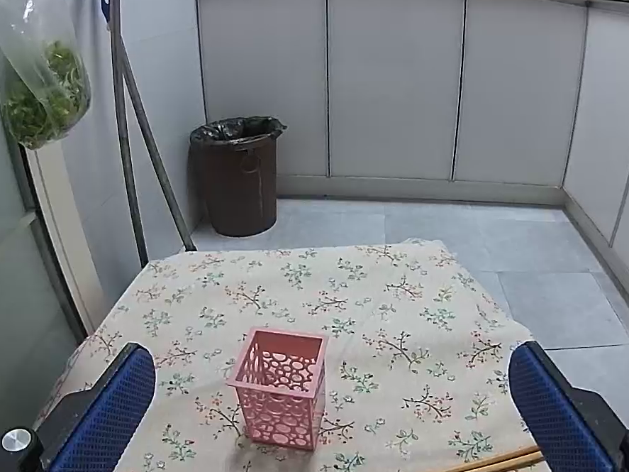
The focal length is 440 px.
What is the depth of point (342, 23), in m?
1.185
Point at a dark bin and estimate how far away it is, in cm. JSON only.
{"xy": [233, 152], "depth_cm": 114.1}
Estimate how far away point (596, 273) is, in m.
1.086
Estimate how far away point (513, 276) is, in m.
1.095
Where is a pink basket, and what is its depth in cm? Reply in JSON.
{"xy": [296, 405], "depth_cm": 36.1}
